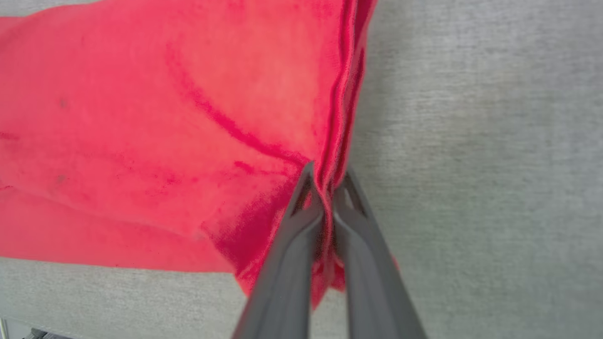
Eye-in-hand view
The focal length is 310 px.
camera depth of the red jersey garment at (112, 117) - 16.2 cm
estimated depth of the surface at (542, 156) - 11.2 cm
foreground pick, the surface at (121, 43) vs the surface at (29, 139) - the surface at (121, 43)
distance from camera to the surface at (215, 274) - 16.2 cm
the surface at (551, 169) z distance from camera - 11.1 cm
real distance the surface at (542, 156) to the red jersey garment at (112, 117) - 20.1 cm
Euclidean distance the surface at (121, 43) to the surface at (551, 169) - 20.1 cm
